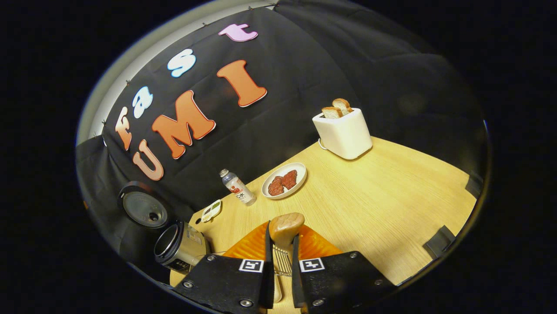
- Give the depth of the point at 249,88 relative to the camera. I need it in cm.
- 58.5 centimetres.
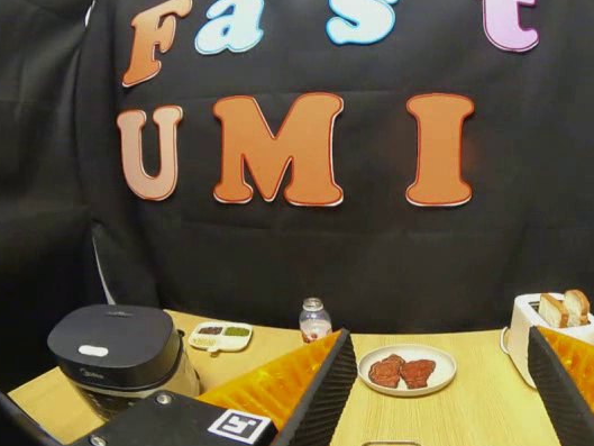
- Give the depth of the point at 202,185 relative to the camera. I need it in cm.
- 99.4 centimetres.
